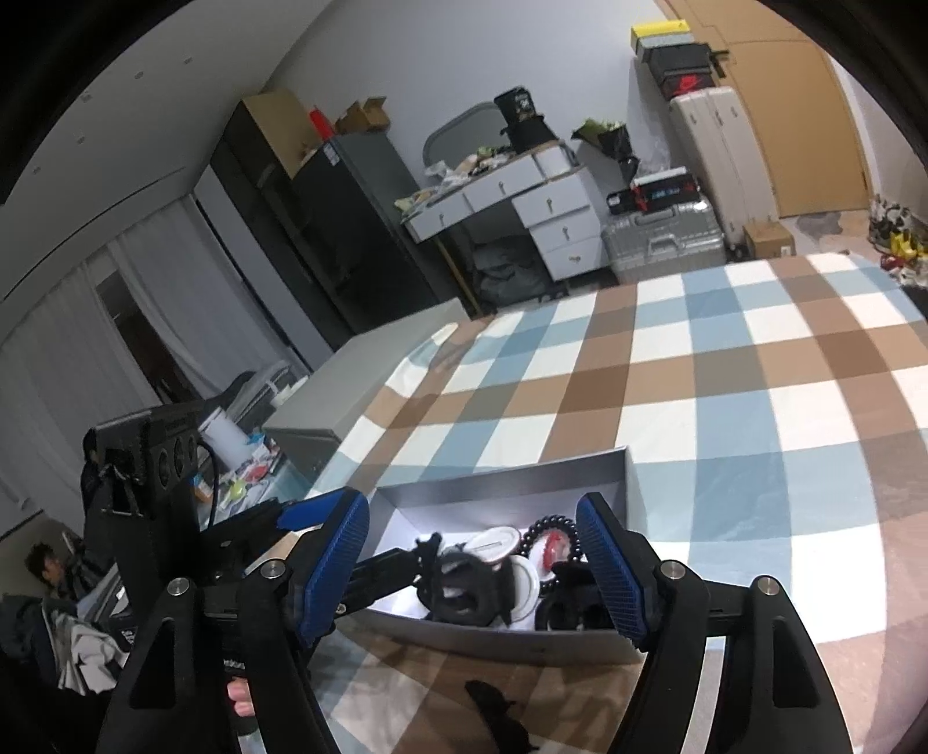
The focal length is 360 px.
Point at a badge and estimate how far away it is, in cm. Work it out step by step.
Position in the image: (493, 542)
Opposite edges: (469, 553), (521, 535)
Span in pixels = sqrt((521 - 469)^2 + (553 - 535)^2) = 55 px
Actual span: about 3.6 cm
Distance from the camera = focal length * actual span / span in pixels = 360 * 3.6 / 55 = 23.6 cm
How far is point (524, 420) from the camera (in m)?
0.343
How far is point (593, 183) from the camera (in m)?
1.461
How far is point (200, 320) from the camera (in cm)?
249.3
